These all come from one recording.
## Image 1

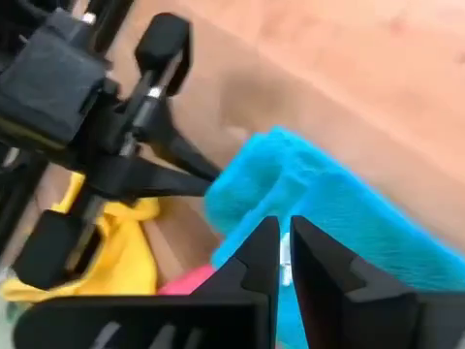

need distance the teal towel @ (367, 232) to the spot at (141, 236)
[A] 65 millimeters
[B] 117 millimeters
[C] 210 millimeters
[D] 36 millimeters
C

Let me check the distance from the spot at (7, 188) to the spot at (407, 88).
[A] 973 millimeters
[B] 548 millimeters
B

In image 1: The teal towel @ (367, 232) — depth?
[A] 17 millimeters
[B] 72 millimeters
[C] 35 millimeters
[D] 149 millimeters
D

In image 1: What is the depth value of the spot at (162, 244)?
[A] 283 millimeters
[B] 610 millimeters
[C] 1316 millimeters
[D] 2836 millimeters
A

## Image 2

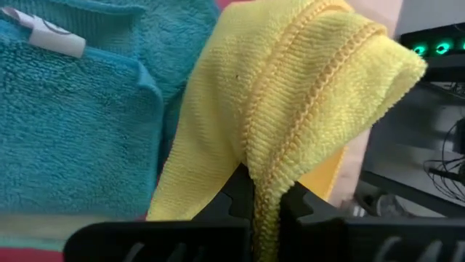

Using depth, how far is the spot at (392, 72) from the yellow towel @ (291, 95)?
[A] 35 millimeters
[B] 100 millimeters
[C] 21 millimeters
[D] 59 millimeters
A

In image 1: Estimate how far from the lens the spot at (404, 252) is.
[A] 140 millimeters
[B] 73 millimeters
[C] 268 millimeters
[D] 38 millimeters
A

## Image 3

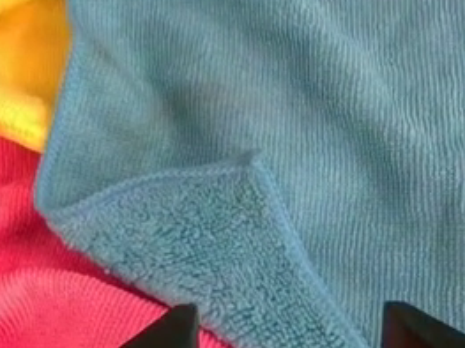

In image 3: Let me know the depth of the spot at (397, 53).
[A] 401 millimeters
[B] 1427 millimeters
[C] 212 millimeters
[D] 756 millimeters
C

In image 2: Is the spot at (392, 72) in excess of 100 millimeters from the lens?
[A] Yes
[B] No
B

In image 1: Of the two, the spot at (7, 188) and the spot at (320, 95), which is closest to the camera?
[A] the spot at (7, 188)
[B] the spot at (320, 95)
B

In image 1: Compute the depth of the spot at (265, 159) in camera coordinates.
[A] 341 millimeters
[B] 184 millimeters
B

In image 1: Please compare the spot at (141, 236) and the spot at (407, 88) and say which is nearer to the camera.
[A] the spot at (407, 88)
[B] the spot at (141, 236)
A

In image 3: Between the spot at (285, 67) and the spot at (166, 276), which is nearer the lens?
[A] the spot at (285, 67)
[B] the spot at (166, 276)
B

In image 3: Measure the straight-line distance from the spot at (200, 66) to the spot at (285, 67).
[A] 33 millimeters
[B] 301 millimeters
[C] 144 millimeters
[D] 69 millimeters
A

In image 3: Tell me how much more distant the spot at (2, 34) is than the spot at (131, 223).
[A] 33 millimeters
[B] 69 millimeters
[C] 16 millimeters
B

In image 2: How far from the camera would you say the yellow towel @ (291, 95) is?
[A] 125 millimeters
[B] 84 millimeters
B

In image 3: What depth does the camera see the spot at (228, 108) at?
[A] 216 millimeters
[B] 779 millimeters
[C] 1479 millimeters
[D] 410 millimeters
A

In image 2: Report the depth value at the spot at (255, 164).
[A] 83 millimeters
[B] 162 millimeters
A

